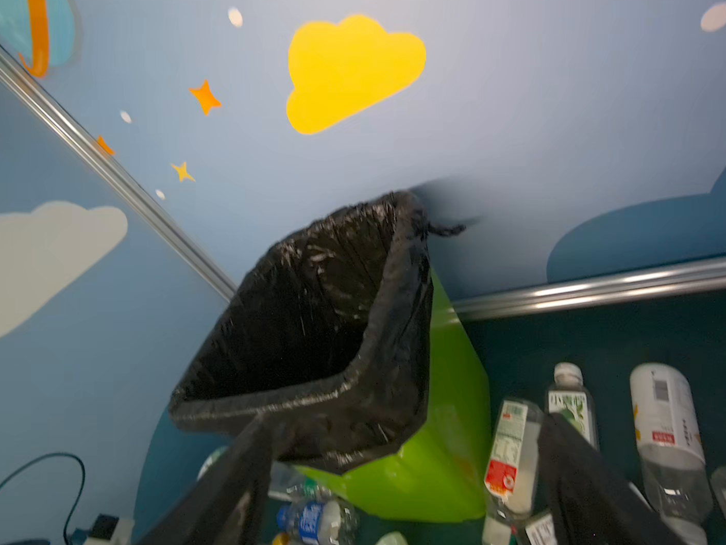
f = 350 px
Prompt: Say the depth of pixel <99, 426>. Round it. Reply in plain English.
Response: Estimated at 0.76 metres.

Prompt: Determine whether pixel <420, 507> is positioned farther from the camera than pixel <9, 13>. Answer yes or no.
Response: no

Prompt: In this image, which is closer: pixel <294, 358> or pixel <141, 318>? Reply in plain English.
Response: The nearer one is pixel <294, 358>.

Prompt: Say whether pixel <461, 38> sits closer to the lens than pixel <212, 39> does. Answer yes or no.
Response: yes

